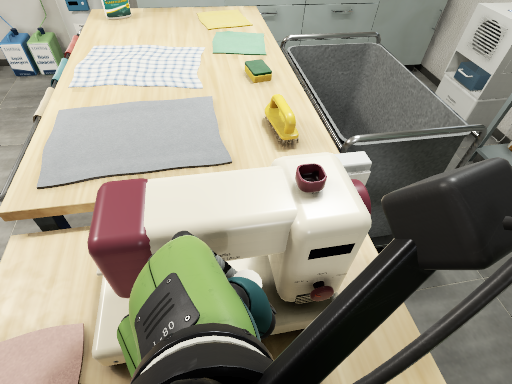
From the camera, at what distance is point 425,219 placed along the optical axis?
75 millimetres

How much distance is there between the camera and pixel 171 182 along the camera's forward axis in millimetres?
410

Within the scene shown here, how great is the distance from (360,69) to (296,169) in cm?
146.4

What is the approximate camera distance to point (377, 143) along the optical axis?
1.00m

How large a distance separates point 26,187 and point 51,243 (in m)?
0.14

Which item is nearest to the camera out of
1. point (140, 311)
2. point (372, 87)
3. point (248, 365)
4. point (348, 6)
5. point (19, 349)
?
point (248, 365)

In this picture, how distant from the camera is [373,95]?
1.64 m

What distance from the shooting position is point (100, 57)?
43.14 inches

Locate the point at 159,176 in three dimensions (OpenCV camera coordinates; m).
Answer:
(-0.219, -0.035, 0.711)

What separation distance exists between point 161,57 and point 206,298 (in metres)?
1.15

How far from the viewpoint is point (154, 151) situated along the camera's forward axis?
762 millimetres

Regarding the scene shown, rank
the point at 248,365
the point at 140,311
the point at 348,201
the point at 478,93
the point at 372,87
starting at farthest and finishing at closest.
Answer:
the point at 478,93
the point at 372,87
the point at 348,201
the point at 140,311
the point at 248,365

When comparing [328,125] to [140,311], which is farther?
[328,125]

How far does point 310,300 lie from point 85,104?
814mm

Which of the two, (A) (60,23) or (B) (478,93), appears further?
(A) (60,23)

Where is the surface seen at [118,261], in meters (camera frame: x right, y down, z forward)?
(-0.157, 0.080, 0.359)

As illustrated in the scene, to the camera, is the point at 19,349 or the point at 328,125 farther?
the point at 328,125

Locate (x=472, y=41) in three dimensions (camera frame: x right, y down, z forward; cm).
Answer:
(141.4, -98.3, 204.6)

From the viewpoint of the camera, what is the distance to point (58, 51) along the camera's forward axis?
8.787 feet

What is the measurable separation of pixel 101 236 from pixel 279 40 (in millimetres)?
2511

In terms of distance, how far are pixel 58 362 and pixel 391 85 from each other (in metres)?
1.57

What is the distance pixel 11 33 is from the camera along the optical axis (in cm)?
249.5

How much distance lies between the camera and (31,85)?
2576mm
